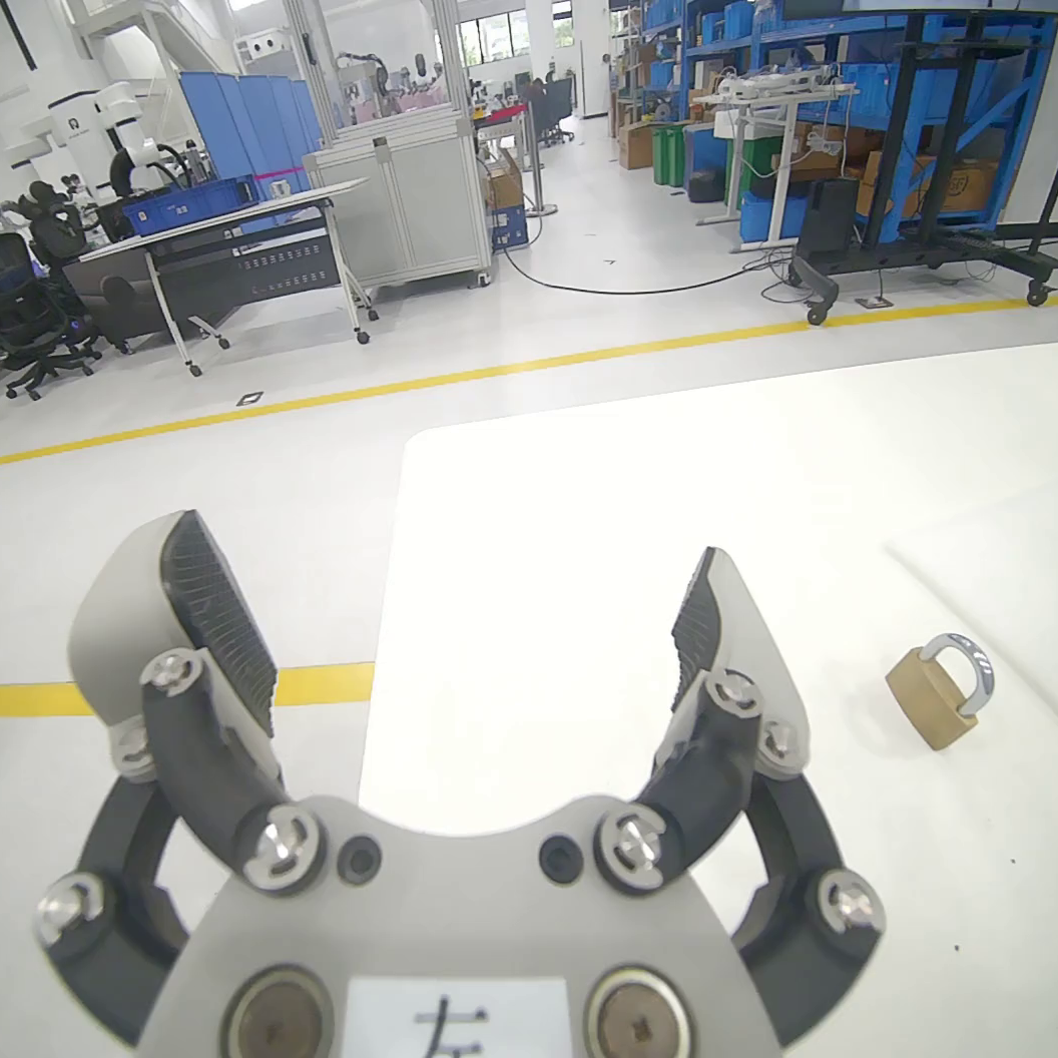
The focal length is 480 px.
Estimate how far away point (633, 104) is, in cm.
542.8
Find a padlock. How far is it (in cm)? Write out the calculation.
Pixel: (938, 695)
Edge pixels: (906, 716), (986, 655)
Size in the image = √((986 − 906)² + (716 − 655)²) = 101 px
Actual size ≈ 5.1 cm
Depth = focal length × actual size ÷ size in the image = 480 × 5.1 ÷ 101 = 24.2 cm
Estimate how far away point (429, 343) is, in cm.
252.9
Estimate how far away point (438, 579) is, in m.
0.378
